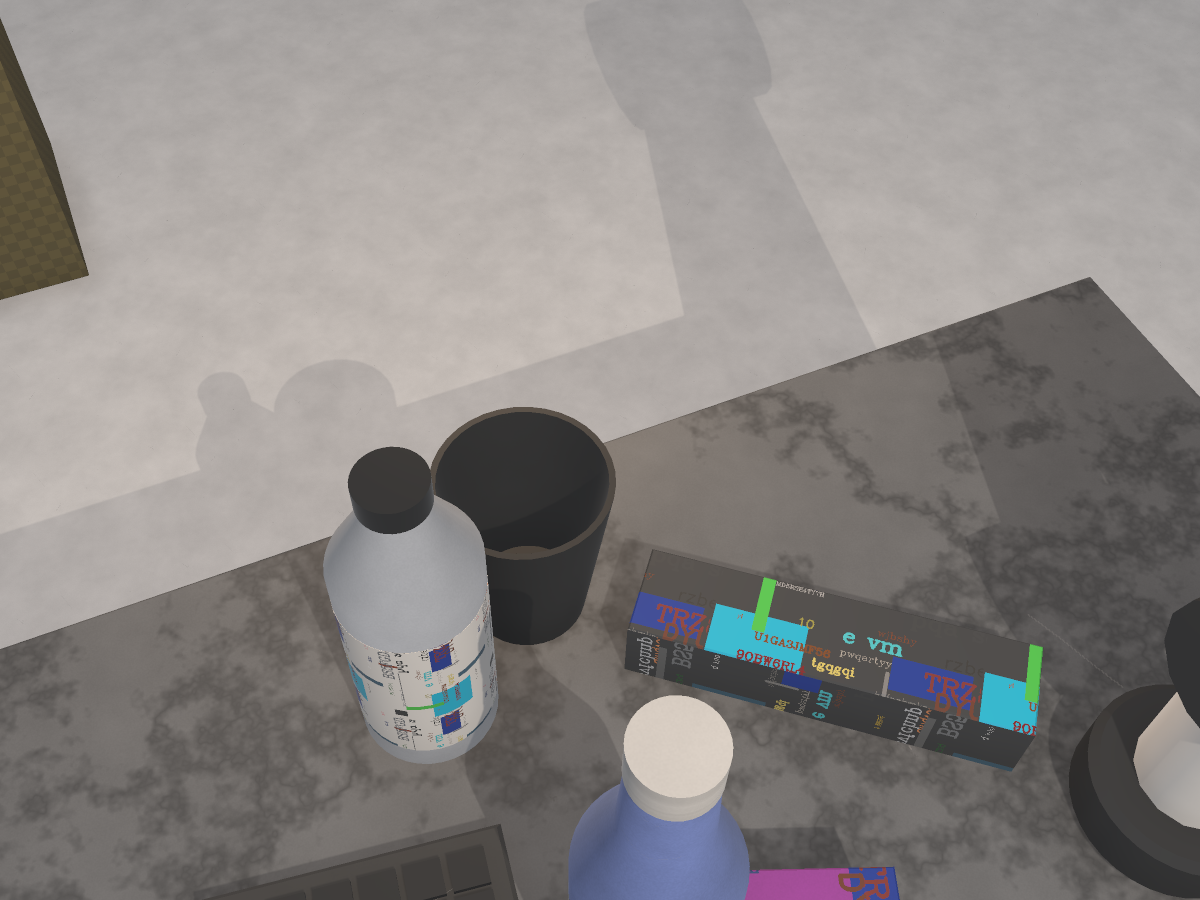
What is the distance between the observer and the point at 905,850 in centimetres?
57.5

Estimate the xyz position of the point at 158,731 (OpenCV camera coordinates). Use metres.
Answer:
(-0.204, 0.130, 0.602)

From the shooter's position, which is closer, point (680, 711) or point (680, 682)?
point (680, 711)

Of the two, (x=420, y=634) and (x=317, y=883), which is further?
(x=317, y=883)

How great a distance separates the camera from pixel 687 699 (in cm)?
36.4

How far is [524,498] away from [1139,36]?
66.47 inches

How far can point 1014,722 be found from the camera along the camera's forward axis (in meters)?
0.57

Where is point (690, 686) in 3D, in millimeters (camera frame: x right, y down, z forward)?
(43, 113, 620)

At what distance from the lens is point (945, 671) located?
584 mm

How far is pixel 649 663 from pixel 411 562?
17.1 centimetres

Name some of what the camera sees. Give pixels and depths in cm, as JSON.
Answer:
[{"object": "cup", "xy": [531, 508], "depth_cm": 64.1}, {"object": "bottle", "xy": [413, 611], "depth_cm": 49.2}]

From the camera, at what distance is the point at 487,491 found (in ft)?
2.05

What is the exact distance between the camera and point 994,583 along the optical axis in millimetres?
659

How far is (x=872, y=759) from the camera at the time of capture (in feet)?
1.97

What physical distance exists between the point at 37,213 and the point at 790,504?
1.16 m

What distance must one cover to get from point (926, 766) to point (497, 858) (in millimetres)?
201

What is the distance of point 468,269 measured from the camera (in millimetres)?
1630

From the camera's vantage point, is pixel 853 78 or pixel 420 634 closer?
pixel 420 634
